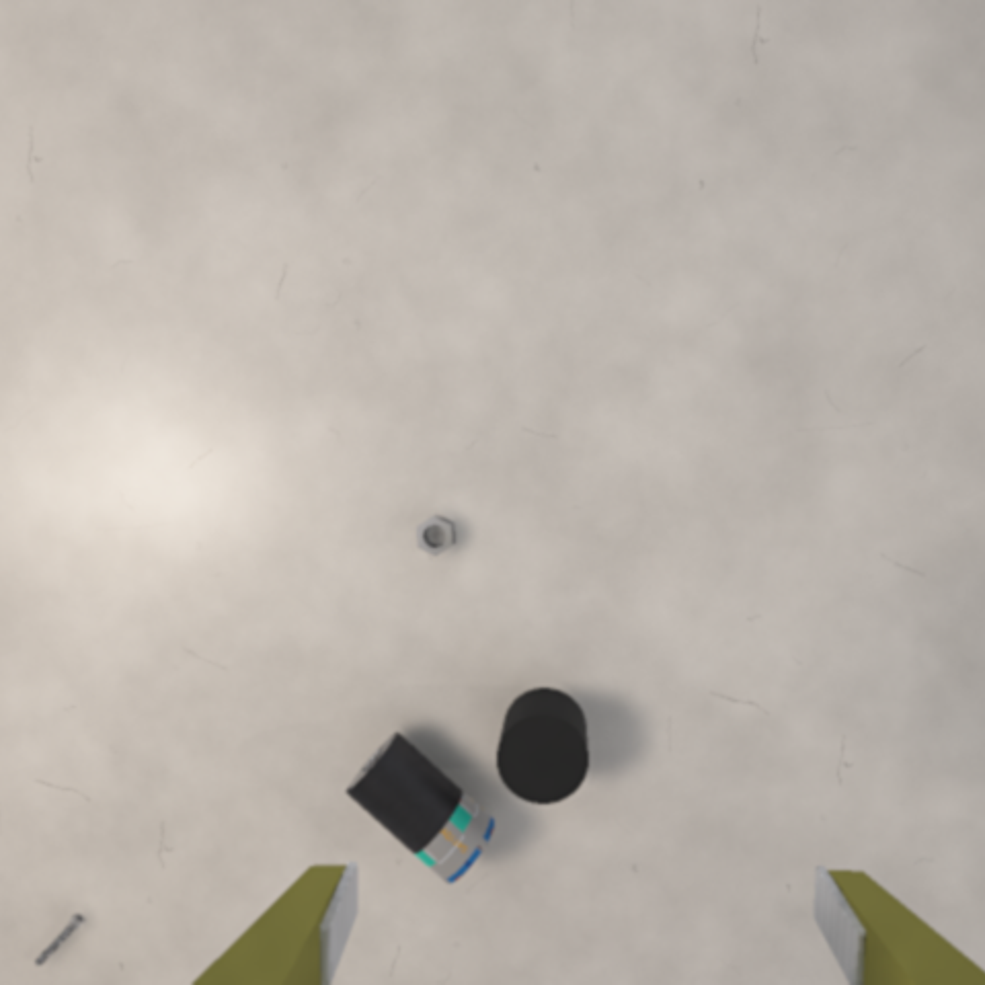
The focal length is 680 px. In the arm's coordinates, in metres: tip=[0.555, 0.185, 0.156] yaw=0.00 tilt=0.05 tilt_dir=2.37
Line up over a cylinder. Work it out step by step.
Cylinder: at (542, 745)
Where the gripper would land: (575, 636)
Error right in the image ≈ -0.013 m
Error up in the image ≈ -0.039 m
Image right, in the arm's axes = (cos(yaw), sin(yaw)) = (cos(0.00), sin(0.00)) = (1.000, 0.000)
Image up, in the arm's axes = (-sin(yaw), cos(yaw)) = (0.000, 1.000)
Move = error right * image right + error up * image up = -0.013 * (1.000, 0.000) + (-0.039) * (0.000, 1.000) = (-0.013, -0.039) m
New position = tip + move = (0.555, 0.185) + (-0.013, -0.039) = (0.542, 0.146) m
Length of the move = sqrt((-0.013)^2 + (-0.039)^2) = 0.041 m
Lined up to begin with (within 0.02 m)? 0.041 >= 0.02, so no
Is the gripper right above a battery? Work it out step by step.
Battery: at (421, 809)
Where the gripper would land: (575, 636)
Error right in the image ≈ -0.065 m
Error up in the image ≈ -0.069 m
Image right, in the arm's axes = (cos(yaw), sin(yaw)) = (cos(0.00), sin(0.00)) = (1.000, 0.000)
Image up, in the arm's axes = (-sin(yaw), cos(yaw)) = (0.000, 1.000)
Move = error right * image right + error up * image up = -0.065 * (1.000, 0.000) + (-0.069) * (0.000, 1.000) = (-0.065, -0.069) m
New position = tip + move = (0.555, 0.185) + (-0.065, -0.069) = (0.490, 0.116) m
Length of the move = sqrt((-0.065)^2 + (-0.069)^2) = 0.095 m
Lined up (within 0.02 m)? 0.095 >= 0.02, so no
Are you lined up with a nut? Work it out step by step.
Nut: at (427, 544)
Where the gripper would land: (575, 636)
Error right in the image ≈ -0.067 m
Error up in the image ≈ 0.043 m
Image right, in the arm's axes = (cos(yaw), sin(yaw)) = (cos(0.00), sin(0.00)) = (1.000, 0.000)
Image up, in the arm's axes = (-sin(yaw), cos(yaw)) = (0.000, 1.000)
Move = error right * image right + error up * image up = -0.067 * (1.000, 0.000) + 0.043 * (0.000, 1.000) = (-0.067, 0.043) m
New position = tip + move = (0.555, 0.185) + (-0.067, 0.043) = (0.488, 0.228) m
Length of the move = sqrt((-0.067)^2 + 0.043^2) = 0.080 m
Lined up (within 0.02 m)? 0.080 >= 0.02, so no
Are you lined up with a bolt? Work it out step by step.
Bolt: at (60, 938)
Where the gripper would land: (575, 636)
Error right in the image ≈ -0.247 m
Error up in the image ≈ -0.153 m
Image right, in the arm's axes = (cos(yaw), sin(yaw)) = (cos(0.00), sin(0.00)) = (1.000, 0.000)
Image up, in the arm's axes = (-sin(yaw), cos(yaw)) = (0.000, 1.000)
Move = error right * image right + error up * image up = -0.247 * (1.000, 0.000) + (-0.153) * (0.000, 1.000) = (-0.247, -0.153) m
New position = tip + move = (0.555, 0.185) + (-0.247, -0.153) = (0.308, 0.032) m
Length of the move = sqrt((-0.247)^2 + (-0.153)^2) = 0.291 m
Lined up (within 0.02 m)? 0.291 >= 0.02, so no
